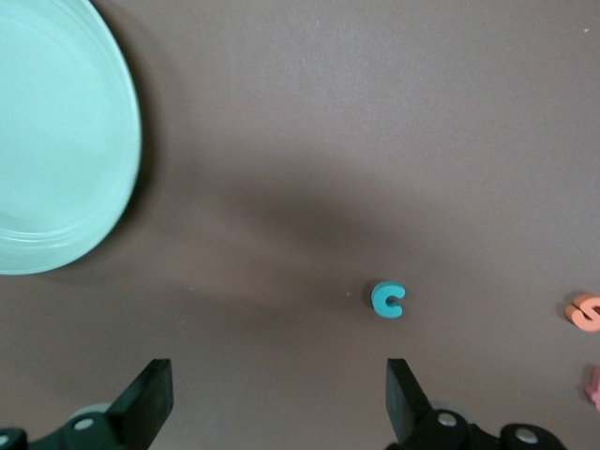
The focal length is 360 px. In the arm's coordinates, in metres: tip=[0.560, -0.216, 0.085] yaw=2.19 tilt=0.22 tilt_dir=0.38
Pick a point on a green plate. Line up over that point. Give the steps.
Green plate: at (56, 142)
Going straight down, the gripper lands at: (295, 277)
Gap right in the image ≈ -0.152 m
Gap up in the image ≈ 0.095 m
Image right, in the arm's axes = (cos(yaw), sin(yaw)) = (cos(2.19), sin(2.19)) = (-0.580, 0.814)
Image up, in the arm's axes = (-sin(yaw), cos(yaw)) = (-0.814, -0.580)
Move = gap right * image right + gap up * image up = -0.152 * (-0.580, 0.814) + 0.095 * (-0.814, -0.580) = (0.011, -0.179) m
Target = tip + move = (0.560, -0.216) + (0.011, -0.179) = (0.571, -0.395) m
Distance to move = sqrt(0.011^2 + (-0.179)^2) = 0.179 m
Lined up to begin with (within 0.02 m)? 0.179 >= 0.02, so no
